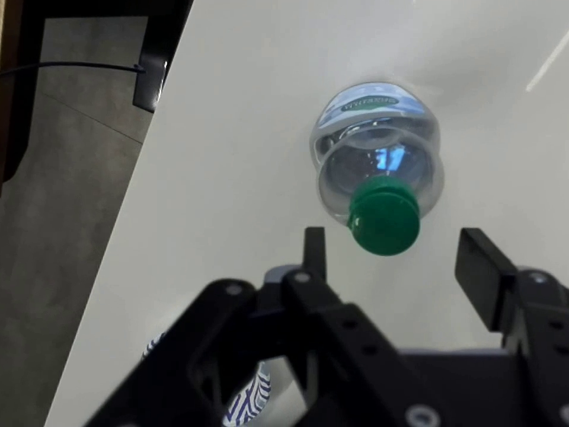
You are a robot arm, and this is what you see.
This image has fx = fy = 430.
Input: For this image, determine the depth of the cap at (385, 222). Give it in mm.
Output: 175 millimetres.
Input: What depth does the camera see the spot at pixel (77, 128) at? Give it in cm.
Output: 141.5 centimetres.
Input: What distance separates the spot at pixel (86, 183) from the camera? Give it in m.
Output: 1.488 metres.
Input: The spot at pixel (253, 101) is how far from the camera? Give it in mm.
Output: 401 millimetres.
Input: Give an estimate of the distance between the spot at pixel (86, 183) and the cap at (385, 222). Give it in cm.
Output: 148.9 centimetres.
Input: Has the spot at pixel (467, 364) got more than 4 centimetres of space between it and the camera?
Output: Yes.
